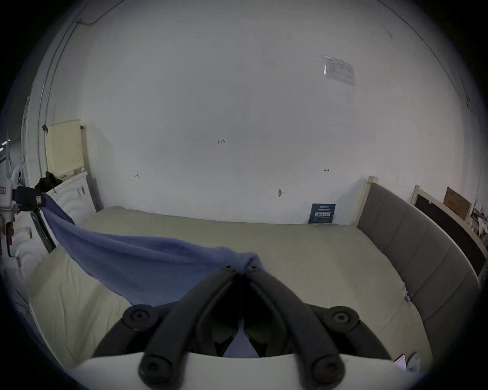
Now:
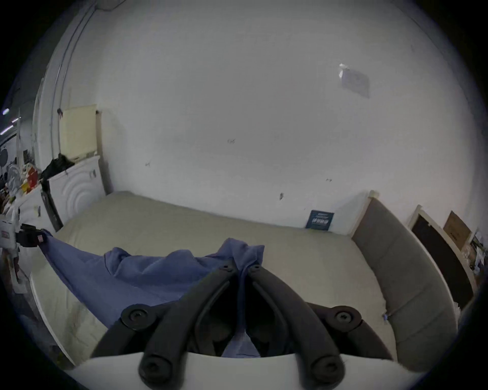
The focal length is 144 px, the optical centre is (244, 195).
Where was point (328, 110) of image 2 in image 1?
[316, 99]
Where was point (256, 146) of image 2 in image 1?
[247, 142]
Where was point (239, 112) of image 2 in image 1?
[226, 110]
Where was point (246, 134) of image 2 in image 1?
[236, 131]
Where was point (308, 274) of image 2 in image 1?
[320, 270]
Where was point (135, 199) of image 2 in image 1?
[126, 213]
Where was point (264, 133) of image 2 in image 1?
[254, 129]
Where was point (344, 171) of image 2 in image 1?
[339, 159]
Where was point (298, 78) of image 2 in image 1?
[283, 70]
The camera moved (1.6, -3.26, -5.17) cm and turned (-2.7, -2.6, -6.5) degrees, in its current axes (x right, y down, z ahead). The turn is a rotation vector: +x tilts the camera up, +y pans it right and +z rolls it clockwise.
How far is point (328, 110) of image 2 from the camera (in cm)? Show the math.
Match in image 1: (316, 99)
Lens distortion: too large to triangulate
Depth ≈ 61.3 cm
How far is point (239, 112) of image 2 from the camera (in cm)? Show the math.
Match in image 1: (226, 110)
Lens distortion: too large to triangulate
Depth ≈ 70.0 cm
